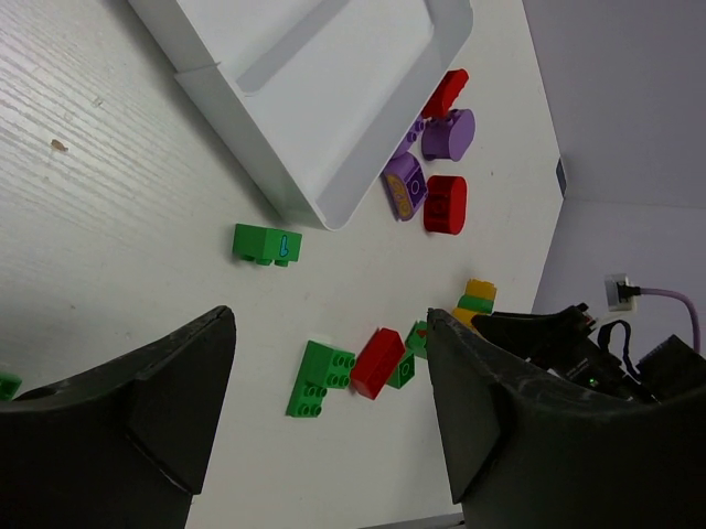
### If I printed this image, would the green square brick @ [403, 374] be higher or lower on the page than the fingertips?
lower

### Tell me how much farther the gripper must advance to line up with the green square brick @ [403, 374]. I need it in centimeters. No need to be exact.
12

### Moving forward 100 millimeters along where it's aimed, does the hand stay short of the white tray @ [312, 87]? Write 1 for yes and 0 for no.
1

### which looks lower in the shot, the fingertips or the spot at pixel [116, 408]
the spot at pixel [116, 408]

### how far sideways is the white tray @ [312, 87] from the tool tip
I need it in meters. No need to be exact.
0.02 to the left

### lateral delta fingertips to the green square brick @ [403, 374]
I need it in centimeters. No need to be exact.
7 to the right

